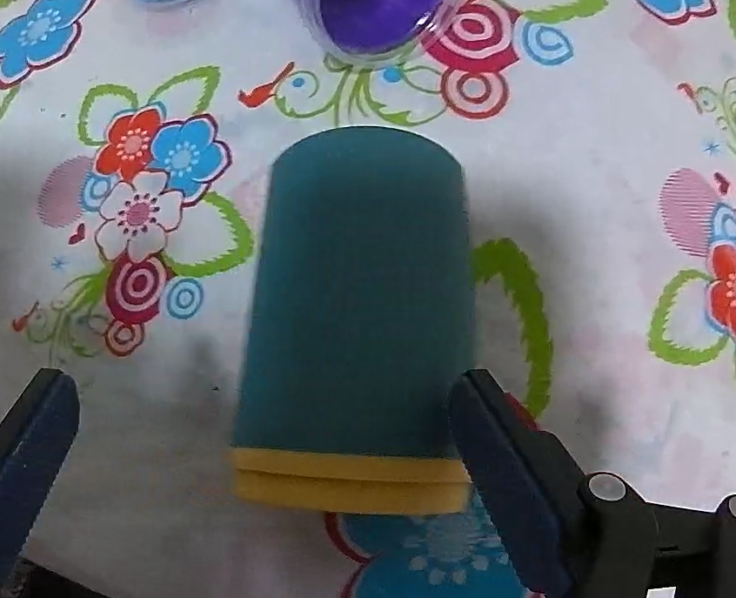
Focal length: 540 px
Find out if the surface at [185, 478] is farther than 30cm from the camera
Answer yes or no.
no

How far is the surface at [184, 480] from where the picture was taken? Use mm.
That's 173mm.

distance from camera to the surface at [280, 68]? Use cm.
I'd say 22.6cm.

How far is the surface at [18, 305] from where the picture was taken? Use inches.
7.8in or so.

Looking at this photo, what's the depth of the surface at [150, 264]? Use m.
Close to 0.200m.

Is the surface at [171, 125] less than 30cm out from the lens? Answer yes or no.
yes

